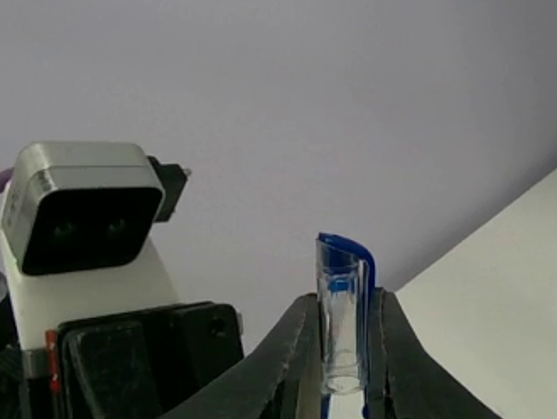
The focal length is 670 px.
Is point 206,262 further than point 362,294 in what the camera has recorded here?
Yes

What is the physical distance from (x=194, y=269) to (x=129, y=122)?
0.169m

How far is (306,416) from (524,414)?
49.5 cm

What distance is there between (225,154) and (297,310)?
0.582 metres

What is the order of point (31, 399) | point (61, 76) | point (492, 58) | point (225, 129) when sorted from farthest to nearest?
point (492, 58) → point (225, 129) → point (61, 76) → point (31, 399)

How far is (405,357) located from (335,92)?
635 millimetres

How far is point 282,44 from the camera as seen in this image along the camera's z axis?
2.264ft

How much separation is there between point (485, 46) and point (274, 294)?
0.373 metres

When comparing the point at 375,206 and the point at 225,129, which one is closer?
the point at 225,129

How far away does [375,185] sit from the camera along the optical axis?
76.0 centimetres

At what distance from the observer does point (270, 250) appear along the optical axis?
0.750 m

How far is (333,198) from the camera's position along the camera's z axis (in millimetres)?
751

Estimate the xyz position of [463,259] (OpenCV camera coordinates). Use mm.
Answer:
(217, 58, 763)

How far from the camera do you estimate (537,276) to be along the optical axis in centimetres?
66.3

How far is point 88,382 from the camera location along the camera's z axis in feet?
0.685

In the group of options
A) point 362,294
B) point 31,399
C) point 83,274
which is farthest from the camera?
point 83,274

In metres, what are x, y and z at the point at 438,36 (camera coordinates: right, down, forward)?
(0.178, -0.193, 0.730)

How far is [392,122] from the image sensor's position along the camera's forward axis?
744mm

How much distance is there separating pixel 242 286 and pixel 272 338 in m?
0.640

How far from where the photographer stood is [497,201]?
2.654 ft

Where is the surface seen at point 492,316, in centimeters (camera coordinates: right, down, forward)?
(21.6, 10.9, 65.4)

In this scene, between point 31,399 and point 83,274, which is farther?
point 83,274

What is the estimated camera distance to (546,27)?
2.493ft
